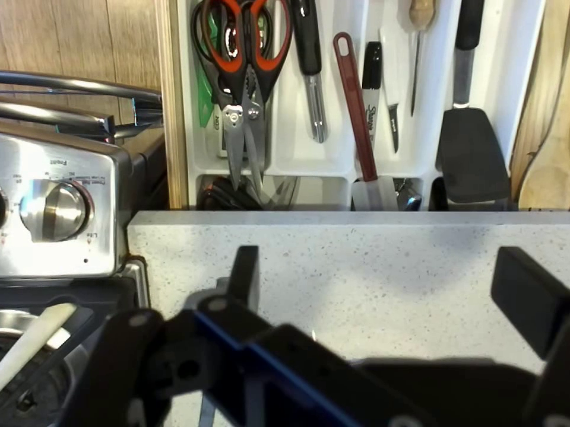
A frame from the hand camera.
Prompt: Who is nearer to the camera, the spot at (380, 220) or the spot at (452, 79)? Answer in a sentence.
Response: In the comparison between the spot at (380, 220) and the spot at (452, 79), the closer to the camera is the spot at (380, 220).

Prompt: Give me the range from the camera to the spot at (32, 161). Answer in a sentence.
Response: The spot at (32, 161) appears at a camera distance of 369 millimeters.

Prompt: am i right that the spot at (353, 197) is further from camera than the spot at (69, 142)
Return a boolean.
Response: true

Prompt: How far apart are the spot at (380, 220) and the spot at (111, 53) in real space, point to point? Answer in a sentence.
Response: Going straight from the spot at (380, 220) to the spot at (111, 53) covers 1090 millimeters.

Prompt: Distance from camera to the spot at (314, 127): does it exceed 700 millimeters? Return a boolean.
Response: false

